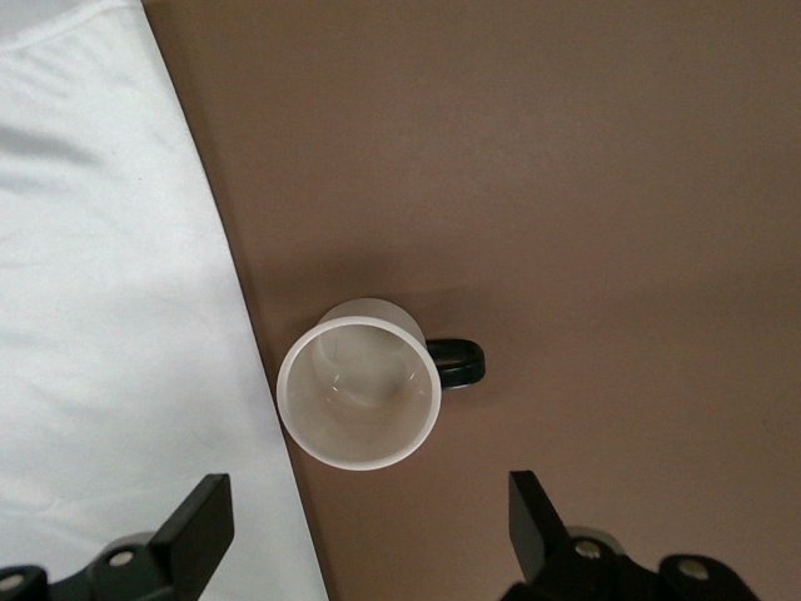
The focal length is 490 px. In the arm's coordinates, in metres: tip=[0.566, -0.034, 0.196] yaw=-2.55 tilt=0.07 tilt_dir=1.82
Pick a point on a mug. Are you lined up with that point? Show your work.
Mug: at (363, 381)
Where the gripper would land: (392, 334)
Offset right in the image ≈ -0.023 m
Offset up in the image ≈ -0.038 m
Image right, in the arm's axes = (cos(yaw), sin(yaw)) = (cos(-2.55), sin(-2.55)) = (-0.830, -0.558)
Image up, in the arm's axes = (-sin(yaw), cos(yaw)) = (0.558, -0.830)
Move = offset right × image right + offset up × image up = -0.023 × (-0.830, -0.558) + (-0.038) × (0.558, -0.830) = (-0.002, 0.044) m
Target = tip + move = (0.566, -0.034) + (-0.002, 0.044) = (0.564, 0.010) m
Length of the move = √((-0.002)² + 0.044²) = 0.044 m
Lined up (within 0.02 m)? 0.044 ≥ 0.02, so no
